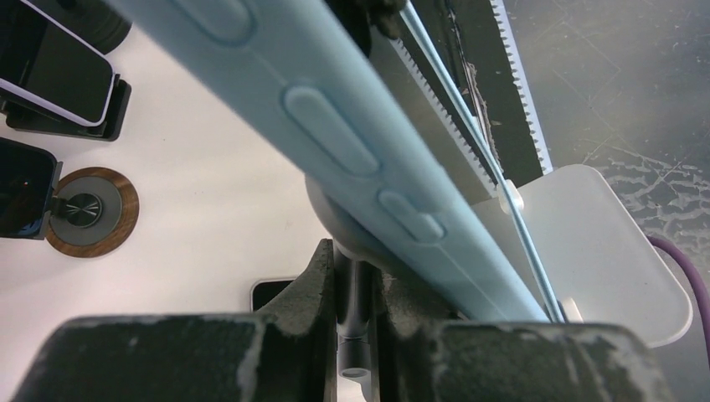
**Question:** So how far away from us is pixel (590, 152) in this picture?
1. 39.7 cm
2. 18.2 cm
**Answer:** 1.

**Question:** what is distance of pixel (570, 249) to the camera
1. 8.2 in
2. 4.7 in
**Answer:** 2.

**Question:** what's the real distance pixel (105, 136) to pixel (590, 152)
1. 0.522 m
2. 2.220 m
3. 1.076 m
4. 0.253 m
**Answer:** 1.

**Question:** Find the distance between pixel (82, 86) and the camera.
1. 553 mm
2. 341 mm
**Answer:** 2.

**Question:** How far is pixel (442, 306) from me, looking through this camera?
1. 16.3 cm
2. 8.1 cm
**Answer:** 2.

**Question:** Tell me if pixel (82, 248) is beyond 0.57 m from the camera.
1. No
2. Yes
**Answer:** 1.

